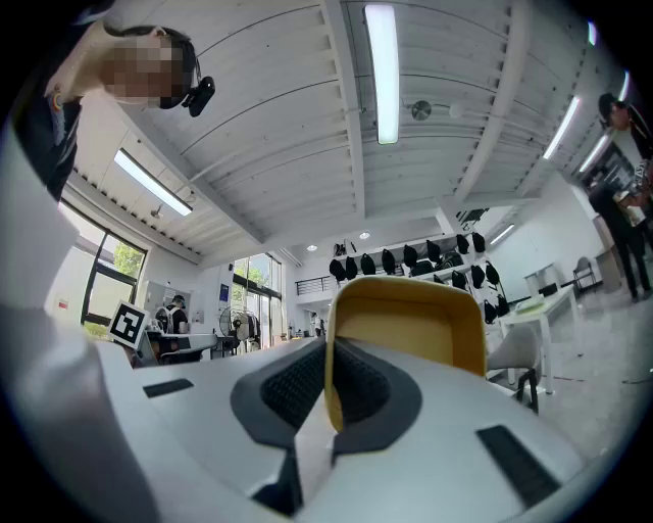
- est. distance the spot at (354, 254) to the spot at (456, 252) (feet): 4.5
- depth reading for the spot at (236, 190) (feet): 5.7
- the spot at (216, 271)/the spot at (217, 355) farther from lens: spot at (216, 271)
- 3D distance between the spot at (217, 355) and the spot at (236, 190) (feet): 11.4
